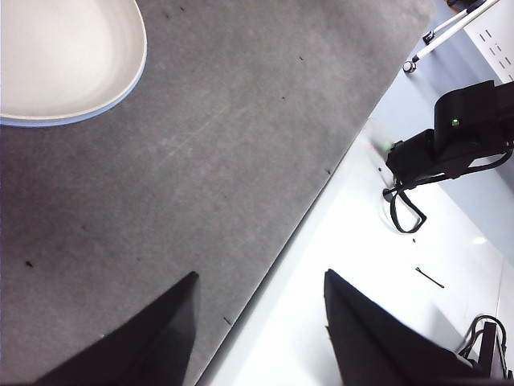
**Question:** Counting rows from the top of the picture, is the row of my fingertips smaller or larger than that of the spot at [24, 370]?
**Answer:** smaller

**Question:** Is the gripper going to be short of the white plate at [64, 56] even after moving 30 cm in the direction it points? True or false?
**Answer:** false

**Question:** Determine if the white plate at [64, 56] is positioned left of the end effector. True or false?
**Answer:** true

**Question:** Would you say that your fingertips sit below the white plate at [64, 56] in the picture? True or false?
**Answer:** true

